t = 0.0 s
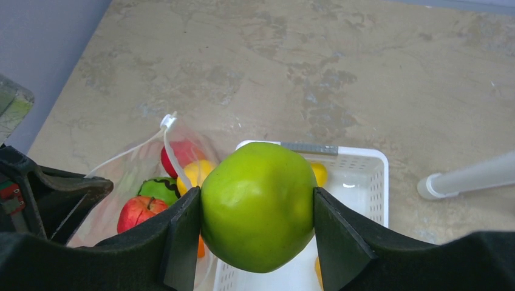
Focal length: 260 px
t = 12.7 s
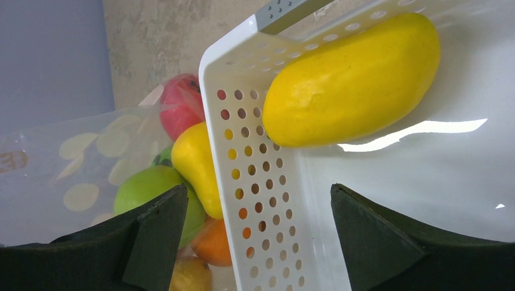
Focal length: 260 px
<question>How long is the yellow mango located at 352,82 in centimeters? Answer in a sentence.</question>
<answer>I make the yellow mango located at 352,82 about 11.2 centimeters.</answer>
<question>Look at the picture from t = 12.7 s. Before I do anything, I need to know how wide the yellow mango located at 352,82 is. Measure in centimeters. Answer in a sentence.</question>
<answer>It measures about 6.0 centimeters.</answer>
